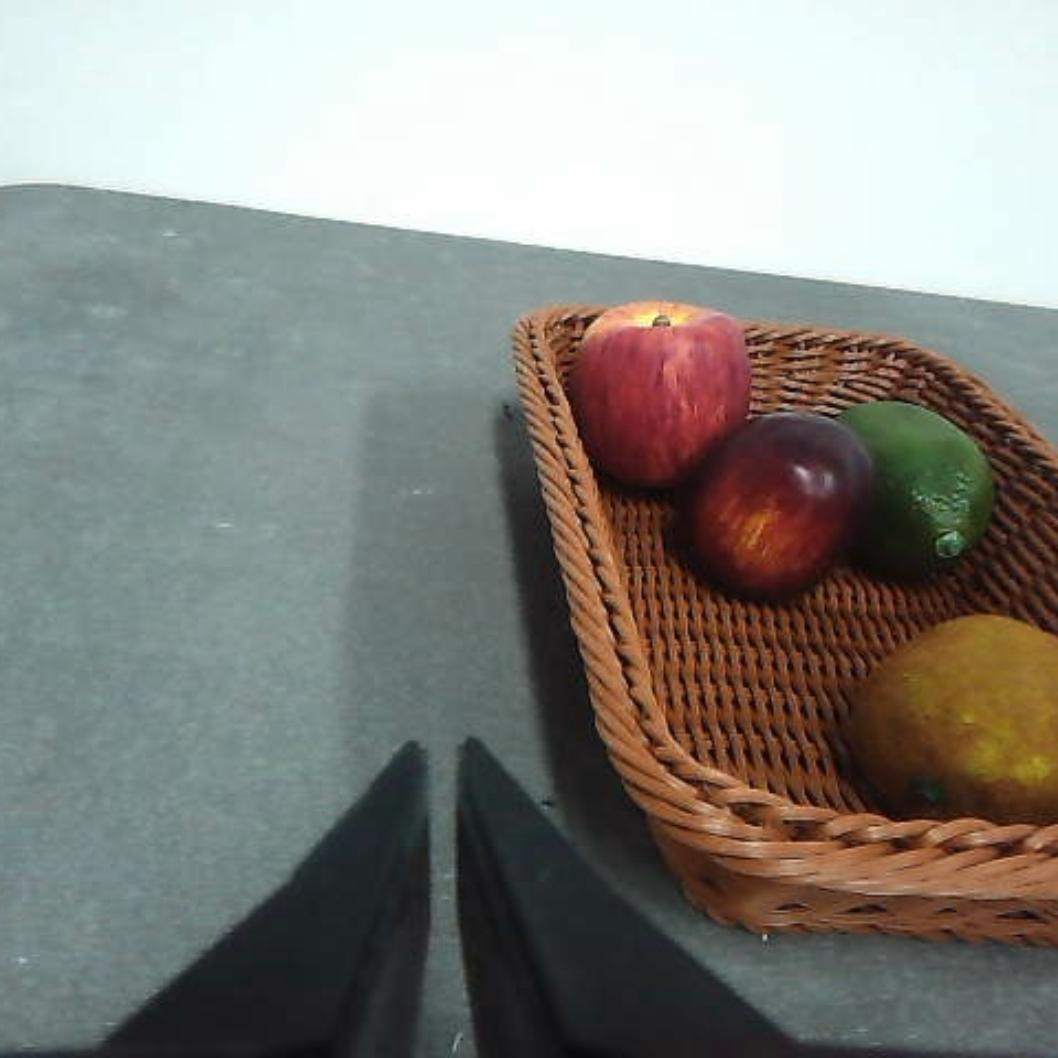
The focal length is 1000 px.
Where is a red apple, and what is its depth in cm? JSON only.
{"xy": [660, 391], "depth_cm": 37.0}
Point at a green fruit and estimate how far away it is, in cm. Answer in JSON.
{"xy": [924, 486], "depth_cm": 35.0}
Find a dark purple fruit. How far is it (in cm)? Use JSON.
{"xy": [776, 499], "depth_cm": 32.8}
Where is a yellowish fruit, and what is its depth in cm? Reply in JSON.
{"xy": [981, 719], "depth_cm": 25.0}
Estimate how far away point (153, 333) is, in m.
0.516
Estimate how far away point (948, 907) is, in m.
0.232
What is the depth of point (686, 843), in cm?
20.2
